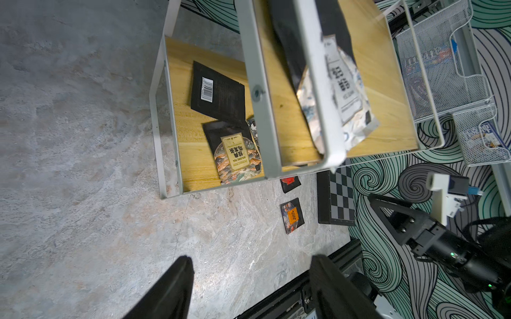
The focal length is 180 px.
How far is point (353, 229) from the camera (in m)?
0.79
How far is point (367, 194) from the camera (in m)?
0.74
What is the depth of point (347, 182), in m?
0.71
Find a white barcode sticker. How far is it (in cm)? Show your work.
Position in the image: (206, 91)
Edge pixels: (206, 100), (207, 78)
Apparent size = sqrt((207 - 206)**2 + (100 - 78)**2) = 22 px
Actual size ~ 3.3 cm
Distance = focal length * actual size / apparent size = 180 * 3.3 / 22 = 27.0 cm
